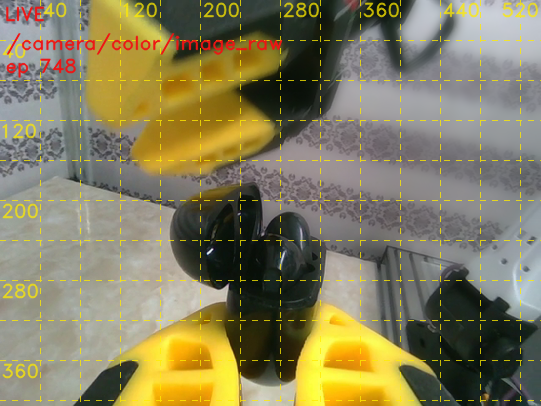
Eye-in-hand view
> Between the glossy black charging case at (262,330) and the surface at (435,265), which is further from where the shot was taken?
The surface at (435,265) is the farther one.
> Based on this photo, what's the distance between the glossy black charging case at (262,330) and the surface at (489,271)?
That's roughly 33.8 cm.
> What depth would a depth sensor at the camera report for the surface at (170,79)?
Around 10.1 cm.
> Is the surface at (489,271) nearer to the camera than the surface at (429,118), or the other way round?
It looks like the surface at (489,271) is nearer.
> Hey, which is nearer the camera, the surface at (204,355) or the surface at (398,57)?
It looks like the surface at (204,355) is nearer.
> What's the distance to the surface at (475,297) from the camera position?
Roughly 32.9 cm from the viewpoint.
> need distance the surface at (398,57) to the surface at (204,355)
About 16.2 cm apart.
